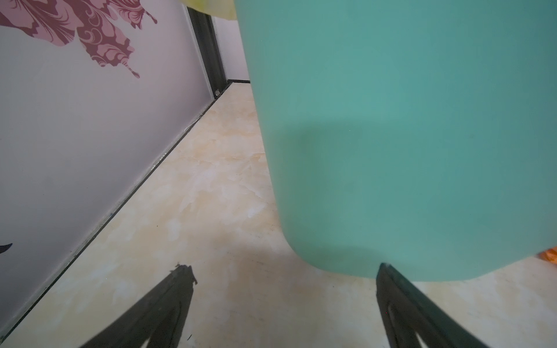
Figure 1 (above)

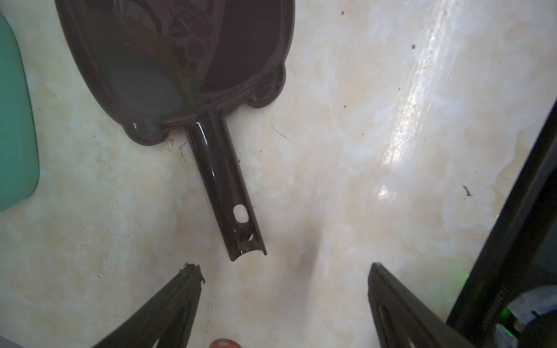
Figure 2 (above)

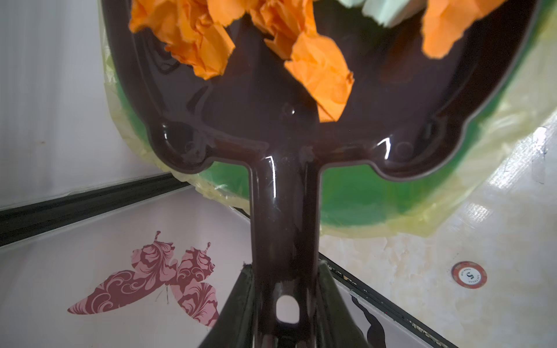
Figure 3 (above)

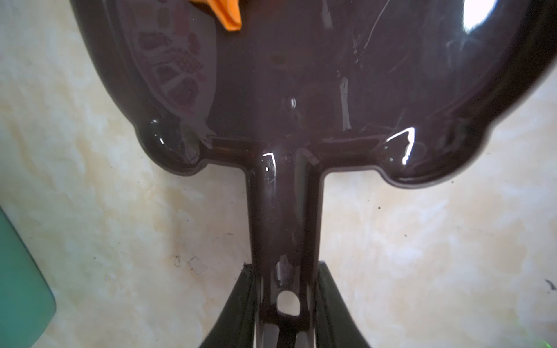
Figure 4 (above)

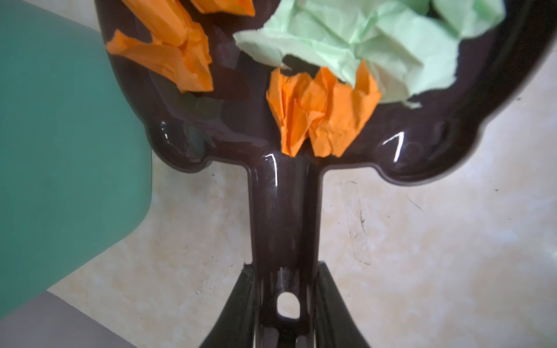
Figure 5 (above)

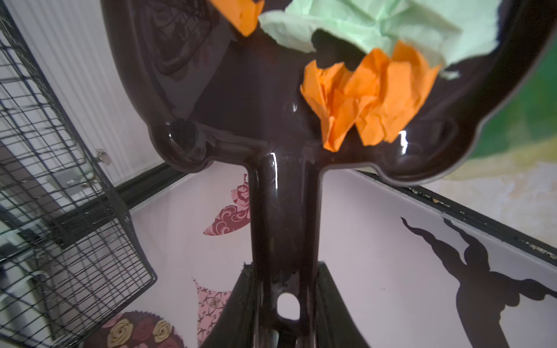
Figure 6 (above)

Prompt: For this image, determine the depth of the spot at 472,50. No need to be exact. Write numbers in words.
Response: six centimetres

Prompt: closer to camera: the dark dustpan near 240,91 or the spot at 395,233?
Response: the dark dustpan near 240,91

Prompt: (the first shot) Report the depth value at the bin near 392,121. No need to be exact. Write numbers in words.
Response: seven centimetres

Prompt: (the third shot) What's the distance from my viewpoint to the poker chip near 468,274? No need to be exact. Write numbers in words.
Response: thirty centimetres

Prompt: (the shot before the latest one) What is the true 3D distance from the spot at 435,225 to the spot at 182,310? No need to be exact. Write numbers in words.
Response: twenty-seven centimetres

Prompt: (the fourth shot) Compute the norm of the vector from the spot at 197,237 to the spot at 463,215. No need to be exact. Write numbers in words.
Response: fifteen centimetres

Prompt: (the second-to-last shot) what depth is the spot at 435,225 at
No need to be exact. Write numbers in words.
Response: fourteen centimetres

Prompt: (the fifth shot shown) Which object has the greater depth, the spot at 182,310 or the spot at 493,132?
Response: the spot at 182,310

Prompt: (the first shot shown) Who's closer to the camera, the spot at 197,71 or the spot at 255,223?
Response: the spot at 255,223

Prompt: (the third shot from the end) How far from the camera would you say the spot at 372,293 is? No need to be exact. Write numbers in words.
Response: twelve centimetres

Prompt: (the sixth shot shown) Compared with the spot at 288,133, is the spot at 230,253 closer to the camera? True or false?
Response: false

